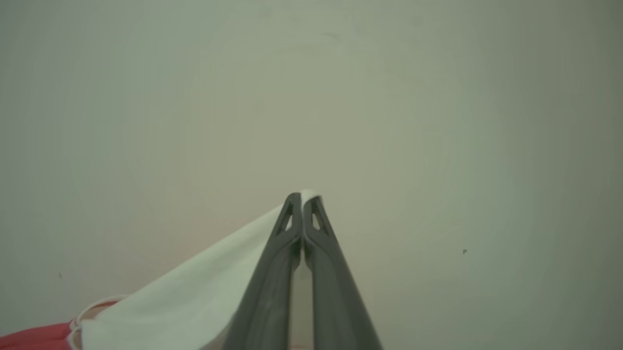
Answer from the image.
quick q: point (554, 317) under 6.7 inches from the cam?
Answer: No
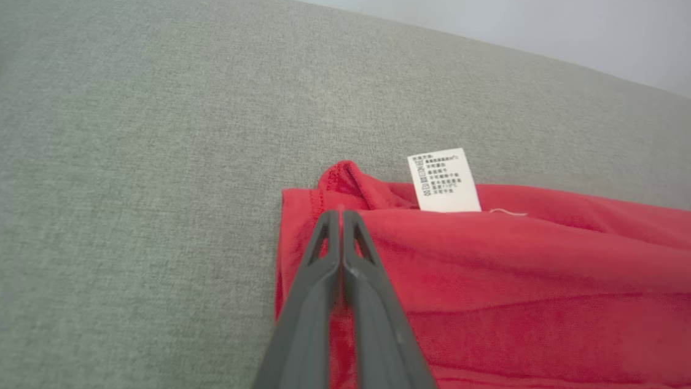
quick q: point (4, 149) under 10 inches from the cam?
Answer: Yes
